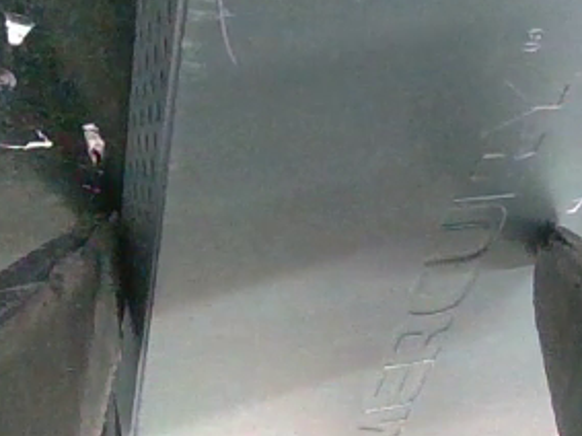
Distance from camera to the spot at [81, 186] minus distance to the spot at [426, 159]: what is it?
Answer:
2.4 centimeters
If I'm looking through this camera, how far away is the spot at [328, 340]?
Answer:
14.9 centimeters
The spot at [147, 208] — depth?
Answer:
12.5 centimeters
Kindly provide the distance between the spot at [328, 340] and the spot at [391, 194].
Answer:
3.5 centimeters
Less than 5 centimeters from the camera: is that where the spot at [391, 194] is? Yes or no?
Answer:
no
